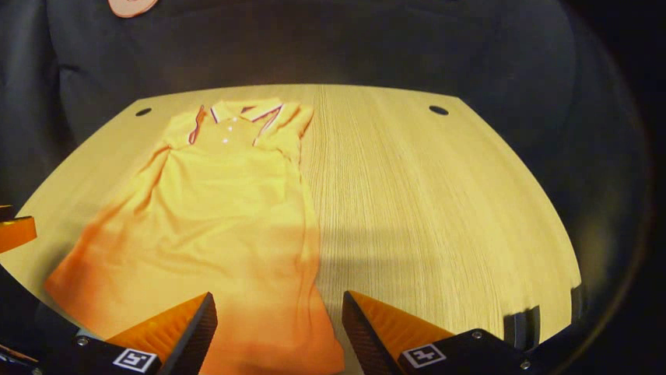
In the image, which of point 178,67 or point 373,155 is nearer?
point 373,155

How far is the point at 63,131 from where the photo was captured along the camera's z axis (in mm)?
513

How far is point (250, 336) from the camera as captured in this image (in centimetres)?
17.6

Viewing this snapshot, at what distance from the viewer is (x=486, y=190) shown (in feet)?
1.18

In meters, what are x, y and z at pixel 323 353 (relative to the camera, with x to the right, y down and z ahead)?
(0.002, 0.162, 0.173)

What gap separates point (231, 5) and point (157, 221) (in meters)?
0.62

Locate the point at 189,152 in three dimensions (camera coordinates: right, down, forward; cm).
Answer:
(-24.2, -7.0, 37.2)

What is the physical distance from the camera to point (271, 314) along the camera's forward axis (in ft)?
0.64

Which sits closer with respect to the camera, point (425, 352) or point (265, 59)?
point (425, 352)

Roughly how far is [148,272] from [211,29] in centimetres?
69.1

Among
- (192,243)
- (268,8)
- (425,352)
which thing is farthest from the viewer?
(268,8)

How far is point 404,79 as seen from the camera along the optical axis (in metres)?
0.65

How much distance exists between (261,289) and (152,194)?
0.23 meters

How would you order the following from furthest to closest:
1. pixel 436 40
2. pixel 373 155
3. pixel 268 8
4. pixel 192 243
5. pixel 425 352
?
1. pixel 436 40
2. pixel 268 8
3. pixel 373 155
4. pixel 192 243
5. pixel 425 352

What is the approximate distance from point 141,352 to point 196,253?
0.20 m

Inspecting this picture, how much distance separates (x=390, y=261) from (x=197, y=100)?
0.67 metres

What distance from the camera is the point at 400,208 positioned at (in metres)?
0.32

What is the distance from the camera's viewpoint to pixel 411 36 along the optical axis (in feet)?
1.75

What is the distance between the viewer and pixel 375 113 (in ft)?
1.75

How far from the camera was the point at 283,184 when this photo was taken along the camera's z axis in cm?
32.7

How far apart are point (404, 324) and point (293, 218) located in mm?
204

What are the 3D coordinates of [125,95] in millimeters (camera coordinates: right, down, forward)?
(-686, -381, 582)

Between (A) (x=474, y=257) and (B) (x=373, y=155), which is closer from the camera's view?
(A) (x=474, y=257)
